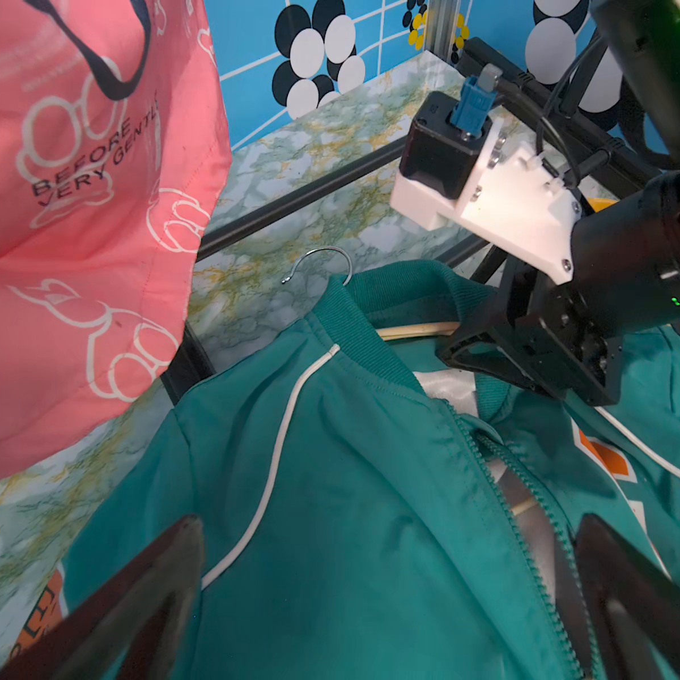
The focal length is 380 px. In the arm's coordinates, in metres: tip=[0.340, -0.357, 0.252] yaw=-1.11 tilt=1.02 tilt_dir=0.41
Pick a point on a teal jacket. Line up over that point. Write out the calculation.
Teal jacket: at (383, 579)
Going straight down, the gripper lands at: (367, 548)
Gap right in the image ≈ 0.007 m
Gap up in the image ≈ -0.010 m
Image right, in the arm's axes = (cos(yaw), sin(yaw)) = (cos(-1.11), sin(-1.11)) = (0.445, -0.896)
Image up, in the arm's axes = (-sin(yaw), cos(yaw)) = (0.896, 0.445)
Move = gap right × image right + gap up × image up = 0.007 × (0.445, -0.896) + (-0.010) × (0.896, 0.445) = (-0.006, -0.011) m
New position = tip + move = (0.340, -0.357) + (-0.006, -0.011) = (0.334, -0.368) m
Length of the move = √((-0.006)² + (-0.011)²) = 0.013 m
Lined up already (within 0.02 m)? 0.013 < 0.02, so yes
